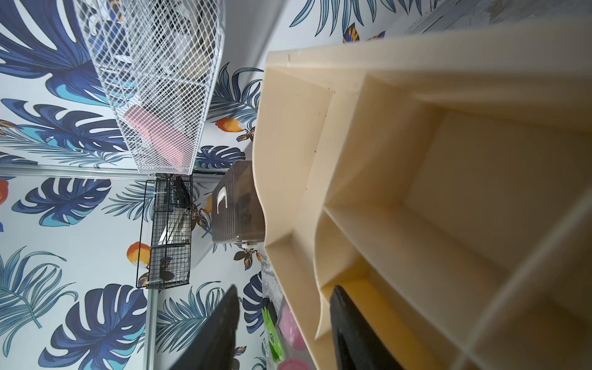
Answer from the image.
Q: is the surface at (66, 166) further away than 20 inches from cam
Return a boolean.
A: True
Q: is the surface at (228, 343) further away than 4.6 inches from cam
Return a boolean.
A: False
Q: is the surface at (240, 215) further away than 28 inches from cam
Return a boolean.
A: False
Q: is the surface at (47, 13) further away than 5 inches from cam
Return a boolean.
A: True
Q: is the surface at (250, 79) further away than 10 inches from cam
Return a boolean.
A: True
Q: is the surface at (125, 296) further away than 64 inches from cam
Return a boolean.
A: False
